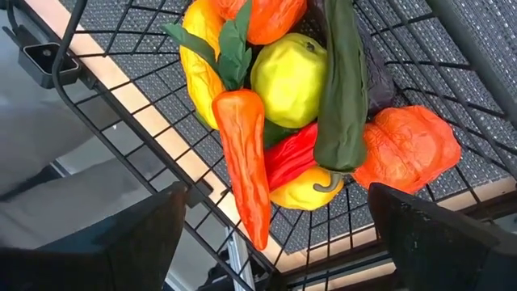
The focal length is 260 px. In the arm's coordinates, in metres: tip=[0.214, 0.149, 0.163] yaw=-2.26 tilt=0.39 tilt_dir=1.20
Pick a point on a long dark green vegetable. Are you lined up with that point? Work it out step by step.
Long dark green vegetable: at (340, 149)
Going straight down, the gripper lands at: (318, 119)
Gap right in the picture ≈ 0.019 m
Gap up in the picture ≈ -0.013 m
Picture right, in the arm's axes = (cos(yaw), sin(yaw)) = (cos(-2.26), sin(-2.26)) = (-0.636, -0.772)
Picture up, in the arm's axes = (-sin(yaw), cos(yaw)) = (0.772, -0.636)
Move = gap right · picture right + gap up · picture up = 0.019 · (-0.636, -0.772) + (-0.013) · (0.772, -0.636) = (-0.022, -0.006) m
Target = tip + move = (0.214, 0.149) + (-0.022, -0.006) = (0.192, 0.143) m
Distance to move = √((-0.022)² + (-0.006)²) = 0.023 m
Lined up (within 0.02 m)? 0.023 ≥ 0.02, so no
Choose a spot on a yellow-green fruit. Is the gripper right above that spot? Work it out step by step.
Yellow-green fruit: at (289, 67)
Going straight down, the gripper lands at: (318, 119)
Gap right in the picture ≈ -0.028 m
Gap up in the picture ≈ 0.030 m
Picture right, in the arm's axes = (cos(yaw), sin(yaw)) = (cos(-2.26), sin(-2.26)) = (-0.636, -0.772)
Picture up, in the arm's axes = (-sin(yaw), cos(yaw)) = (0.772, -0.636)
Move = gap right · picture right + gap up · picture up = -0.028 · (-0.636, -0.772) + 0.030 · (0.772, -0.636) = (0.041, 0.003) m
Target = tip + move = (0.214, 0.149) + (0.041, 0.003) = (0.255, 0.152) m
Distance to move = √(0.041² + 0.003²) = 0.041 m
Lined up (within 0.02 m)? 0.041 ≥ 0.02, so no
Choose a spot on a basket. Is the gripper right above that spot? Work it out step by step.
Basket: at (472, 91)
Going straight down, the gripper lands at: (318, 119)
Gap right in the picture ≈ 0.112 m
Gap up in the picture ≈ 0.009 m
Picture right, in the arm's axes = (cos(yaw), sin(yaw)) = (cos(-2.26), sin(-2.26)) = (-0.636, -0.772)
Picture up, in the arm's axes = (-sin(yaw), cos(yaw)) = (0.772, -0.636)
Move = gap right · picture right + gap up · picture up = 0.112 · (-0.636, -0.772) + 0.009 · (0.772, -0.636) = (-0.064, -0.092) m
Target = tip + move = (0.214, 0.149) + (-0.064, -0.092) = (0.150, 0.057) m
Distance to move = √((-0.064)² + (-0.092)²) = 0.112 m
Lined up (within 0.02 m)? 0.112 ≥ 0.02, so no
